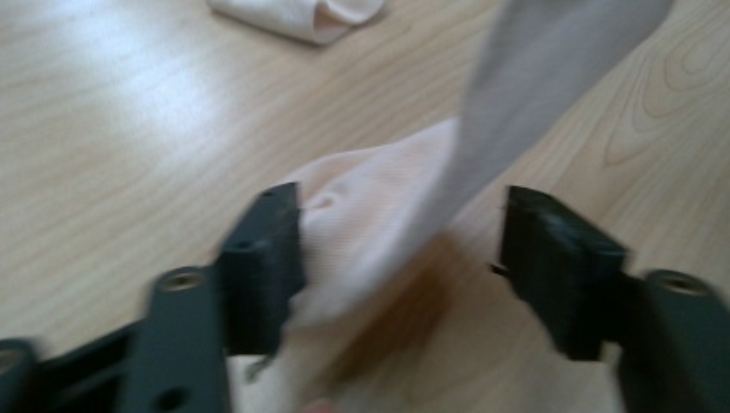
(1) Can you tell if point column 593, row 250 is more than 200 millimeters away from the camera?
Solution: No.
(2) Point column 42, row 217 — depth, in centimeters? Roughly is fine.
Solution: 14 centimeters.
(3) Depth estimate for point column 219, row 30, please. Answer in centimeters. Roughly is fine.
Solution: 21 centimeters.
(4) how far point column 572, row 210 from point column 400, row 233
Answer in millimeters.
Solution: 43 millimeters.
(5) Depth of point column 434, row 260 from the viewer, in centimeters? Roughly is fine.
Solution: 13 centimeters.
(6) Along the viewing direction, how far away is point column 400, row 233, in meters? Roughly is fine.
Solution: 0.10 meters.
